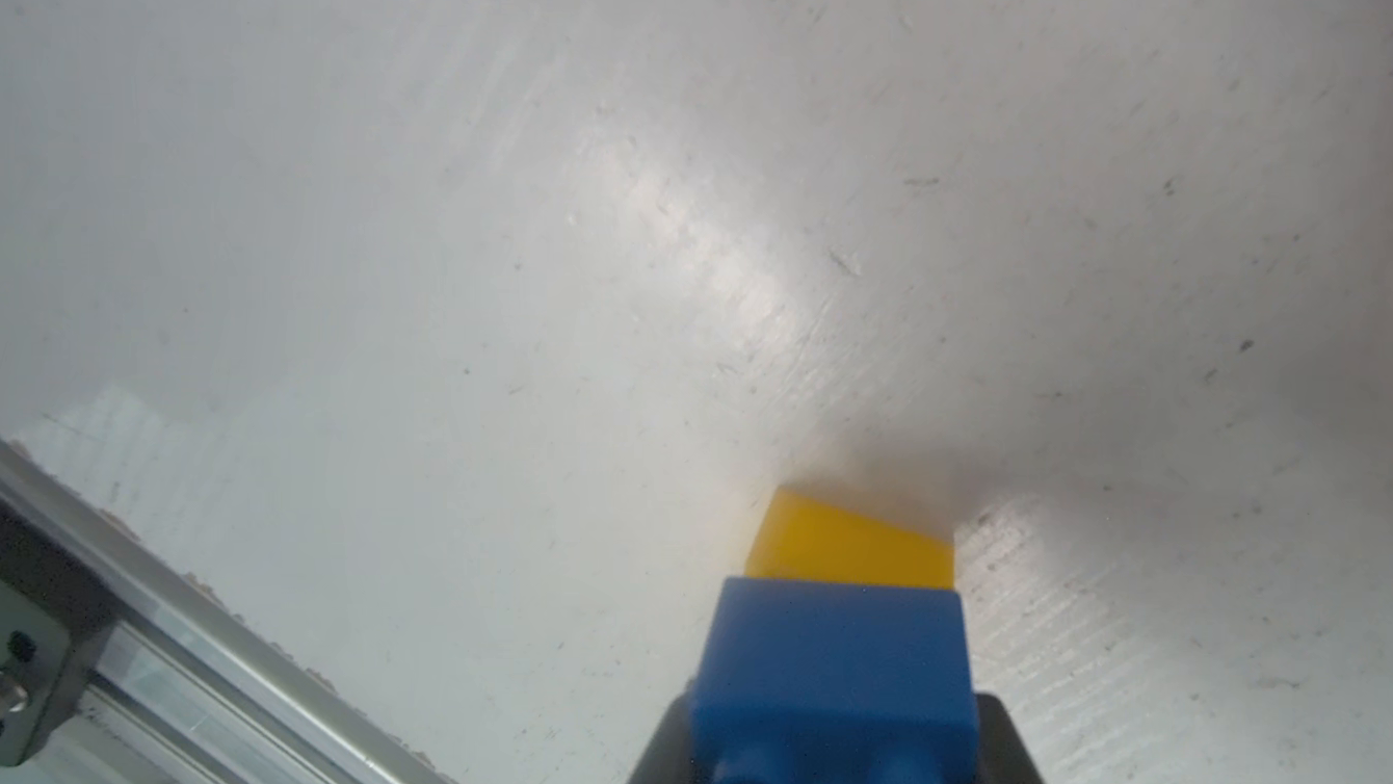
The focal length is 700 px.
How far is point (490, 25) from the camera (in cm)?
9.7
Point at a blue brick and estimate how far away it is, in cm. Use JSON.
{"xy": [834, 648], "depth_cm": 8.3}
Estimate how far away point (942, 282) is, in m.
0.098
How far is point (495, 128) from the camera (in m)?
0.102
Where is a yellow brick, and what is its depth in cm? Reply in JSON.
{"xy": [849, 540], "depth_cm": 11.1}
